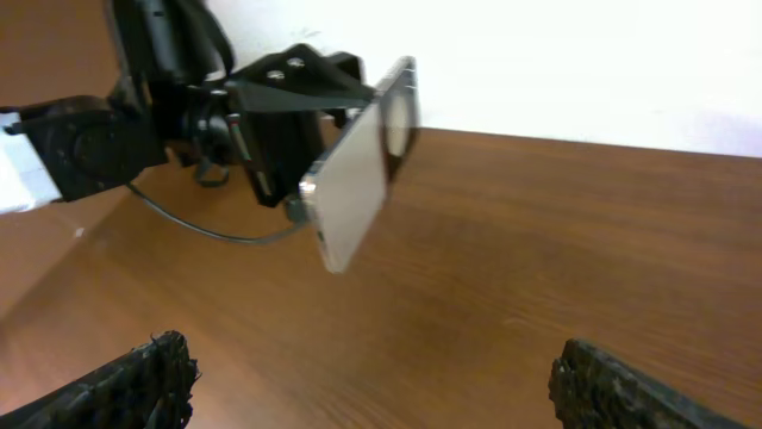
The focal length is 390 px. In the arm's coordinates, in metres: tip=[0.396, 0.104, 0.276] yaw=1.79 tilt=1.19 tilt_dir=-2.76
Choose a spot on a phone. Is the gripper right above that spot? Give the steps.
Phone: at (345, 184)
Going straight down, the gripper lands: below the image
Offset right in the image ≈ -0.039 m
Offset up in the image ≈ 0.121 m
Image right, in the arm's axes = (cos(yaw), sin(yaw)) = (cos(1.79), sin(1.79)) = (-0.217, 0.976)
Image up, in the arm's axes = (-sin(yaw), cos(yaw)) = (-0.976, -0.217)
Move = offset right × image right + offset up × image up = -0.039 × (-0.217, 0.976) + 0.121 × (-0.976, -0.217) = (-0.110, -0.064) m
Goal = tip + move = (0.396, 0.104) + (-0.110, -0.064) = (0.286, 0.040) m
Distance to move = √((-0.110)² + (-0.064)²) = 0.127 m
Lined up (within 0.02 m)? 0.127 ≥ 0.02, so no
